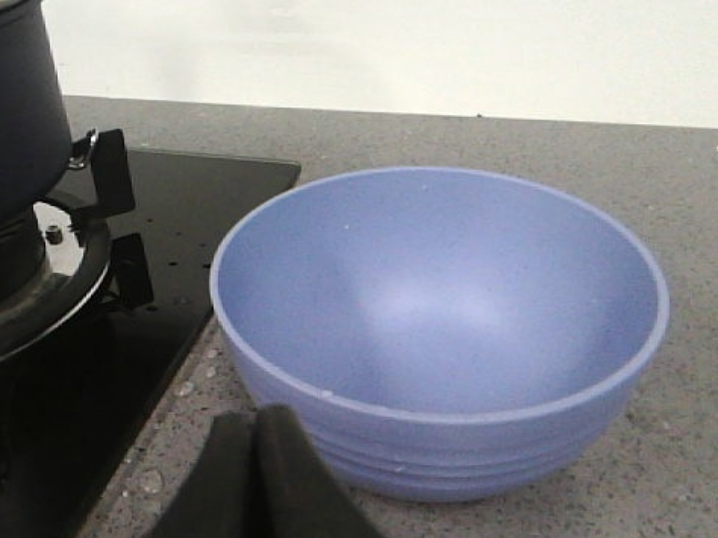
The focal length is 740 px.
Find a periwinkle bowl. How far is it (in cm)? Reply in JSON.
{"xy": [441, 317], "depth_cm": 32.1}
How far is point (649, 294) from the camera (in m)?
0.236
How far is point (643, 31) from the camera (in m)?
0.484
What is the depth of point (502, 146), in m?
0.486
